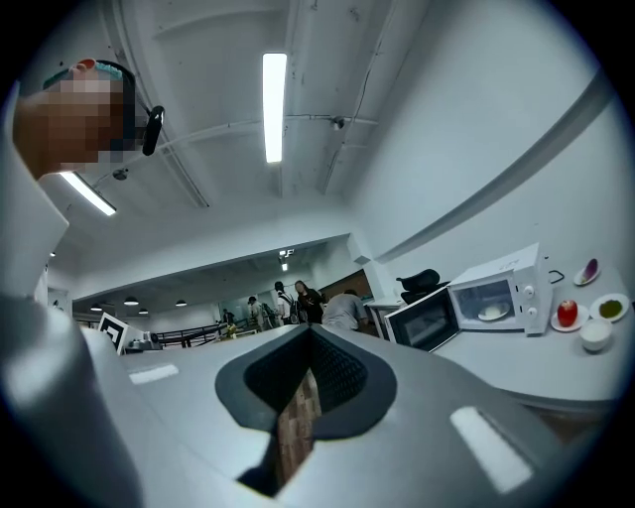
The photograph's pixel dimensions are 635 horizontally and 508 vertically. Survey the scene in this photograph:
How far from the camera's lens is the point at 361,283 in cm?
358.5

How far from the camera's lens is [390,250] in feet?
7.583

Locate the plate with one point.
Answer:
(492, 314)

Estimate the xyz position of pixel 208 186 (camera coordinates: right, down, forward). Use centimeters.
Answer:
(-194.3, -120.1, 227.2)

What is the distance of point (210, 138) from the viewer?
150.6 cm

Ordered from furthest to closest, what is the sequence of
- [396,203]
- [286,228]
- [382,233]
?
[286,228], [382,233], [396,203]

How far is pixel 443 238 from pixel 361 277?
222.7 cm

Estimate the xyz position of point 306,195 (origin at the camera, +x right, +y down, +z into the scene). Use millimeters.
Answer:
(-196, -1189, 3073)

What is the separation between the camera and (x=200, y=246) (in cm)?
233.9

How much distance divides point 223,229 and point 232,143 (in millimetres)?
1498

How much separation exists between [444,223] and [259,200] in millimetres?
3080

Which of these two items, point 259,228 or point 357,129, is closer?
point 357,129

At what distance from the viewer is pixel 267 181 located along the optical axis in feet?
8.762

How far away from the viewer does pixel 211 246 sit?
238.7cm

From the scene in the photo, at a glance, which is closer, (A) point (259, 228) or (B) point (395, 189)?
(B) point (395, 189)

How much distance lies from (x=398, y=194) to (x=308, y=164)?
5.424 feet

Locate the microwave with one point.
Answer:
(501, 289)

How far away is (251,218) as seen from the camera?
2696 mm

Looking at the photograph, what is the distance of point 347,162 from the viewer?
2412 millimetres
